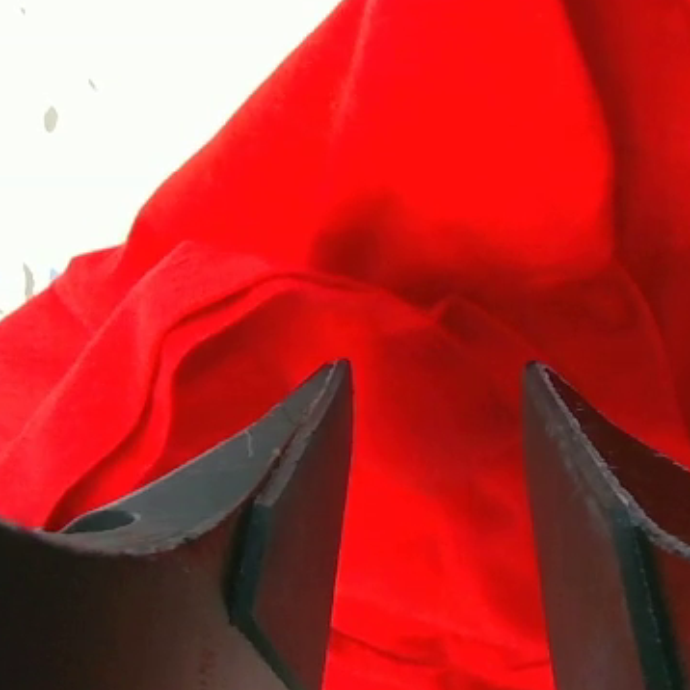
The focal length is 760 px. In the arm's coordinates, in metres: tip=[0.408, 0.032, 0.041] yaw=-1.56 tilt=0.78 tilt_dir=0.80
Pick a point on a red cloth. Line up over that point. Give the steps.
Red cloth: at (615, 133)
Where the gripper would land: (488, 346)
Offset right in the picture ≈ 0.025 m
Offset up in the picture ≈ 0.048 m
Picture right, in the arm's axes = (cos(yaw), sin(yaw)) = (cos(-1.56), sin(-1.56)) = (0.011, -1.000)
Picture up, in the arm's axes = (-sin(yaw), cos(yaw)) = (1.000, 0.011)
Move = offset right * picture right + offset up * picture up = 0.025 * (0.011, -1.000) + 0.048 * (1.000, 0.011) = (0.048, -0.024) m
Target = tip + move = (0.408, 0.032) + (0.048, -0.024) = (0.456, 0.008) m
Length of the move = sqrt(0.048^2 + (-0.024)^2) = 0.054 m
Lined up before moving (within 0.02 m)? 0.054 >= 0.02, so no
